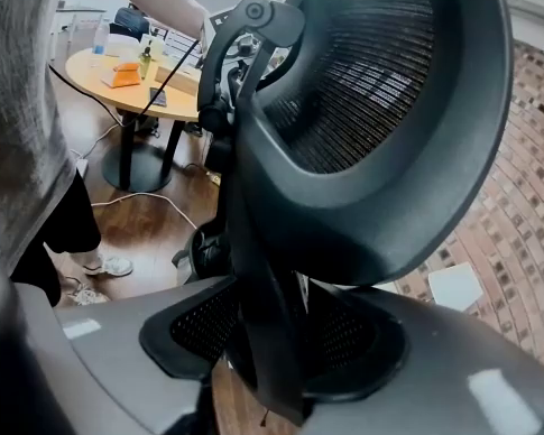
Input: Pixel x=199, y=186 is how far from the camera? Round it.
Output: 133 centimetres or so.
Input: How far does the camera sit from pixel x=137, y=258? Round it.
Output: 80 centimetres.
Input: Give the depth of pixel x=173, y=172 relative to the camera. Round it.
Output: Roughly 125 centimetres from the viewpoint.
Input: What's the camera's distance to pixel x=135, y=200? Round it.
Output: Its depth is about 94 centimetres.
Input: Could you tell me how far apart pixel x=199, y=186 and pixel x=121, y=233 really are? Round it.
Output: My estimate is 69 centimetres.
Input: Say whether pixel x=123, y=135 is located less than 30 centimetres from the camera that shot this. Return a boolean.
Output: false
